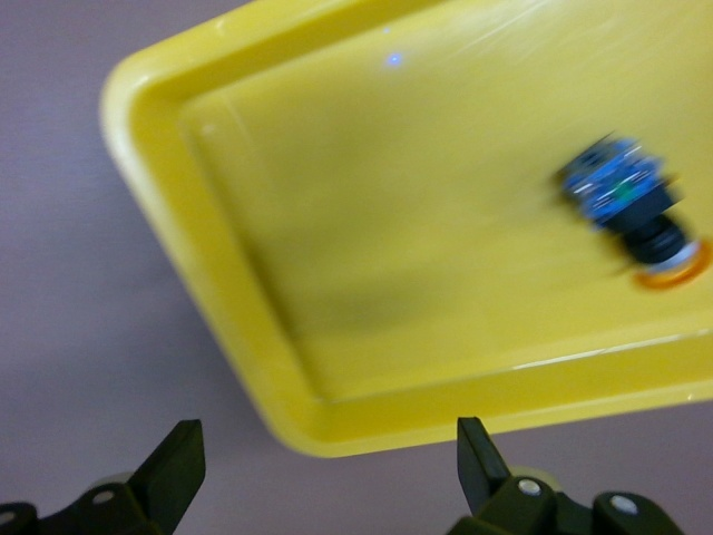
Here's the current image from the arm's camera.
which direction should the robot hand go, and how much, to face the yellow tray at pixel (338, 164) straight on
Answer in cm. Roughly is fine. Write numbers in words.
Zero centimetres right and eleven centimetres up.
